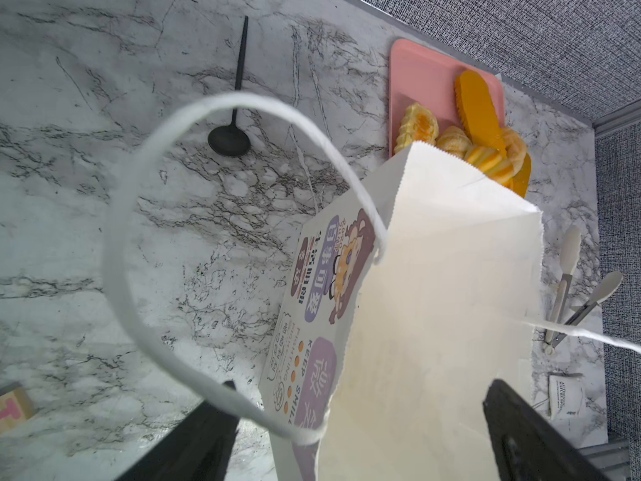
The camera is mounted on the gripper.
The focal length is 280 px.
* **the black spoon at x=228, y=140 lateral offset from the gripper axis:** left 16.2 centimeters
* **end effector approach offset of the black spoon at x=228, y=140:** 30.8 centimeters
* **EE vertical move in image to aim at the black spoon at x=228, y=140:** up
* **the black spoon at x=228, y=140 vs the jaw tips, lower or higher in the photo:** higher
